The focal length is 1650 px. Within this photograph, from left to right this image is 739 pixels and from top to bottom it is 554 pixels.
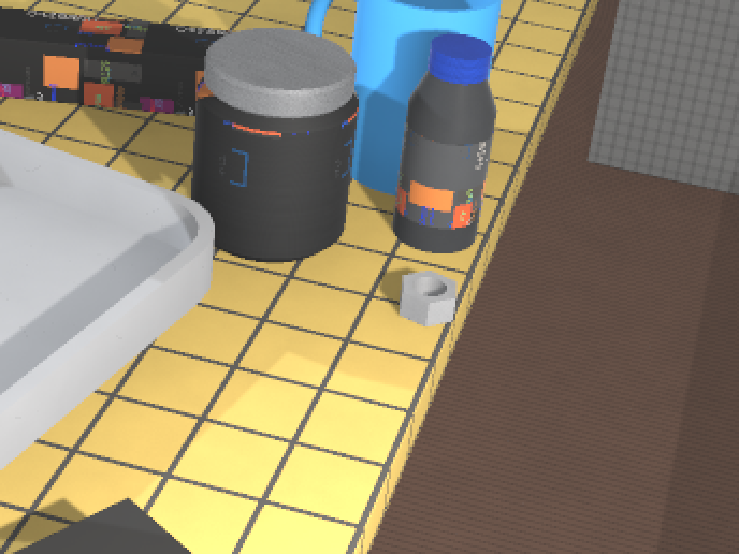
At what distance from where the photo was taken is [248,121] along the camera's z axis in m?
0.770

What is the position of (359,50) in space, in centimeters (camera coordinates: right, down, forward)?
(-0.5, -11.9, 86.2)

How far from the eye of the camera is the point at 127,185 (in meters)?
0.808

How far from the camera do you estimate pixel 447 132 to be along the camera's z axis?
80.1cm

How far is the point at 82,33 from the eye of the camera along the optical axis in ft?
3.044

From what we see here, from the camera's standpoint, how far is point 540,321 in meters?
2.405

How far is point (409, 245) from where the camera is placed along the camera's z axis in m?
0.841

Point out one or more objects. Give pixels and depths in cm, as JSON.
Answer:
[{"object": "bottle", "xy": [445, 149], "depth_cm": 80.6}]

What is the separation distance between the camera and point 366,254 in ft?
2.724

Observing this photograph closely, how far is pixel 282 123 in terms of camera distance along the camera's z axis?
770 mm

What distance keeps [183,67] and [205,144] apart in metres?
0.141

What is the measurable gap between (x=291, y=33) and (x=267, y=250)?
4.29 inches

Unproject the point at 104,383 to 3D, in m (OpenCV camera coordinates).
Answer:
(-0.115, 0.046, 0.717)
